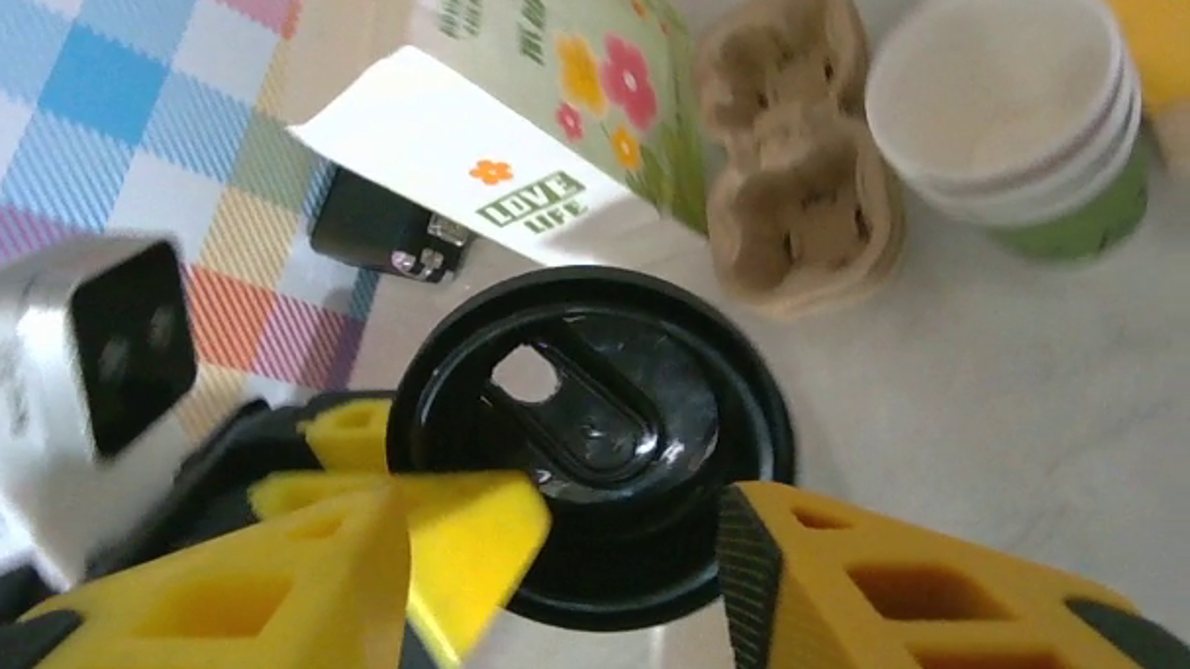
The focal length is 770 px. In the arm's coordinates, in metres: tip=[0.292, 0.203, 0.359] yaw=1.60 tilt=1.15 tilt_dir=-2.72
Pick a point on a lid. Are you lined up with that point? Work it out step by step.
Lid: at (593, 440)
Going straight down, the gripper lands at: (1121, 644)
Error right in the picture ≈ -0.048 m
Error up in the picture ≈ 0.034 m
Picture right, in the arm's axes = (cos(yaw), sin(yaw)) = (cos(1.60), sin(1.60)) = (-0.029, 1.000)
Picture up, in the arm's axes = (-sin(yaw), cos(yaw)) = (-1.000, -0.029)
Move = error right × picture right + error up × picture up = -0.048 × (-0.029, 1.000) + 0.034 × (-1.000, -0.029) = (-0.033, -0.049) m
Target = tip + move = (0.292, 0.203) + (-0.033, -0.049) = (0.259, 0.154) m
Distance to move = √((-0.033)² + (-0.049)²) = 0.059 m
Lined up (within 0.02 m)? 0.059 ≥ 0.02, so no
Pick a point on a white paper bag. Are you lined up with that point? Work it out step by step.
White paper bag: at (526, 57)
Going straight down, the gripper lands at: (1121, 644)
Error right in the picture ≈ -0.153 m
Error up in the picture ≈ 0.285 m
Picture right, in the arm's axes = (cos(yaw), sin(yaw)) = (cos(1.60), sin(1.60)) = (-0.029, 1.000)
Picture up, in the arm's axes = (-sin(yaw), cos(yaw)) = (-1.000, -0.029)
Move = error right × picture right + error up × picture up = -0.153 × (-0.029, 1.000) + 0.285 × (-1.000, -0.029) = (-0.281, -0.161) m
Target = tip + move = (0.292, 0.203) + (-0.281, -0.161) = (0.011, 0.042) m
Distance to move = √((-0.281)² + (-0.161)²) = 0.324 m
Lined up (within 0.02 m)? 0.324 ≥ 0.02, so no
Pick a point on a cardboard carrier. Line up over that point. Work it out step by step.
Cardboard carrier: at (798, 144)
Going straight down, the gripper lands at: (1121, 644)
Error right in the picture ≈ -0.063 m
Error up in the picture ≈ 0.253 m
Picture right, in the arm's axes = (cos(yaw), sin(yaw)) = (cos(1.60), sin(1.60)) = (-0.029, 1.000)
Picture up, in the arm's axes = (-sin(yaw), cos(yaw)) = (-1.000, -0.029)
Move = error right × picture right + error up × picture up = -0.063 × (-0.029, 1.000) + 0.253 × (-1.000, -0.029) = (-0.251, -0.070) m
Target = tip + move = (0.292, 0.203) + (-0.251, -0.070) = (0.041, 0.133) m
Distance to move = √((-0.251)² + (-0.070)²) = 0.261 m
Lined up before the move (within 0.02 m)? 0.261 ≥ 0.02, so no
